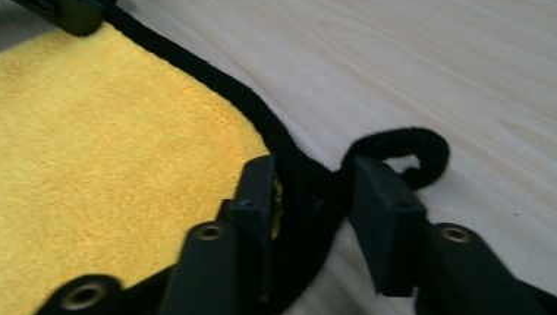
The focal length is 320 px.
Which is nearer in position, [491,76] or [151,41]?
[491,76]

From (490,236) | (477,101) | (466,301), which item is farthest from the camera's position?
(477,101)

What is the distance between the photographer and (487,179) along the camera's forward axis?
0.373ft

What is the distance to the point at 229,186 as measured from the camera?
9.7 centimetres

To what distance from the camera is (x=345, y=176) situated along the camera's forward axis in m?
0.089

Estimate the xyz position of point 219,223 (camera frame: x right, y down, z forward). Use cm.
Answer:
(-1.3, 1.4, 7.0)

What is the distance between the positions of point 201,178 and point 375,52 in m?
0.107

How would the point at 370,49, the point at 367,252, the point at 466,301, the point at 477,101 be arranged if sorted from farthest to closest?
the point at 370,49, the point at 477,101, the point at 367,252, the point at 466,301

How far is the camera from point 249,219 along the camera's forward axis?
68 mm

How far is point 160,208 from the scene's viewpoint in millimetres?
95

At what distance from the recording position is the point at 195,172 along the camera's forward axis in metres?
0.102

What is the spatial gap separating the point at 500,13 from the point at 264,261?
175 mm

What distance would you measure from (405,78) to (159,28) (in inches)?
5.43

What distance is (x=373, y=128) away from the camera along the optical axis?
0.429 ft

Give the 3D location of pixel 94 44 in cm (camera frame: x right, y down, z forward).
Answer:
(-9.9, -6.1, 17.2)

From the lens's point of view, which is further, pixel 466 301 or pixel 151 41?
pixel 151 41

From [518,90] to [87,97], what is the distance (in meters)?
0.189

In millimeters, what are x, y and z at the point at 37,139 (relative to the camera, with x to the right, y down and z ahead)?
(-106, -8, 140)

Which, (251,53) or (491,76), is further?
(251,53)

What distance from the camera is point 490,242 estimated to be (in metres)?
0.102

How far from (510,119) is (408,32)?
0.211 feet

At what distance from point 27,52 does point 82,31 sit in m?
0.030

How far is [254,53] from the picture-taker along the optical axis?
0.536ft
